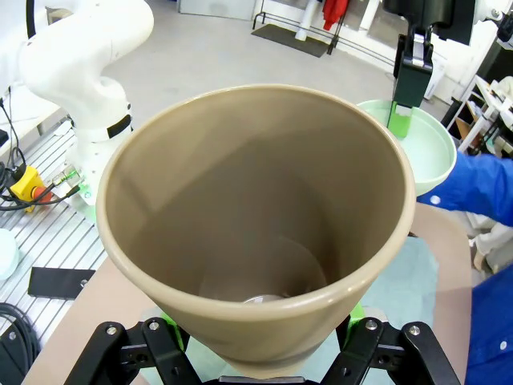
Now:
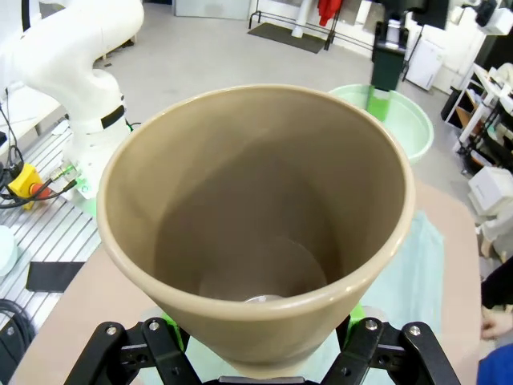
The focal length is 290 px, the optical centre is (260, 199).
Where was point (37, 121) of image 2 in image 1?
[39, 121]
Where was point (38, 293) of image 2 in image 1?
[40, 298]
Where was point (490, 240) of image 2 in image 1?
[484, 253]
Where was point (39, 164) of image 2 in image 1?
[41, 165]
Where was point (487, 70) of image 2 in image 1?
[489, 82]
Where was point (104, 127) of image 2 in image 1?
[110, 137]
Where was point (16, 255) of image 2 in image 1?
[17, 259]
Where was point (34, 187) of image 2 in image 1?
[36, 190]
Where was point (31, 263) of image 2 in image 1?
[33, 268]
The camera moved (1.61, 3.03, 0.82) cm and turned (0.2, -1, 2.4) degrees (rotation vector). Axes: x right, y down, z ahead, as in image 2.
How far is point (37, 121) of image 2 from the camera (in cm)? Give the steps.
Same point in image 1: (39, 121)
Lens distortion: too large to triangulate
Depth: about 62.7 cm
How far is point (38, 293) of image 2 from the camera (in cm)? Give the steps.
Same point in image 1: (40, 298)
Lens distortion: too large to triangulate
Depth: about 41.9 cm
